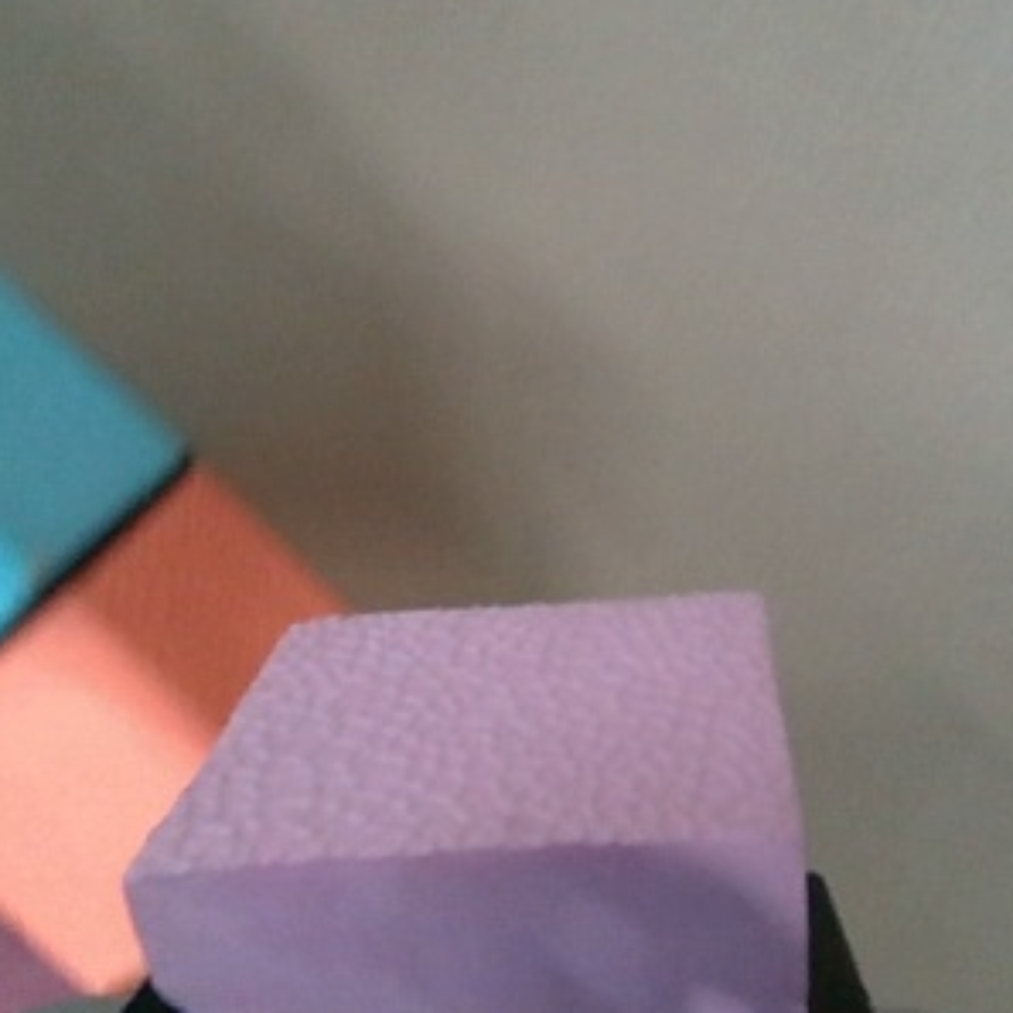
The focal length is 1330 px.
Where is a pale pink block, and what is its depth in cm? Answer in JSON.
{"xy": [468, 902], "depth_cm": 11.3}
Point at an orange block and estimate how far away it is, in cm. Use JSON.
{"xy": [35, 782], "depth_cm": 22.7}
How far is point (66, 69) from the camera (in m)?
0.242
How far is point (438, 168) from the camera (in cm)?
24.3
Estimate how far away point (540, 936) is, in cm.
11.4
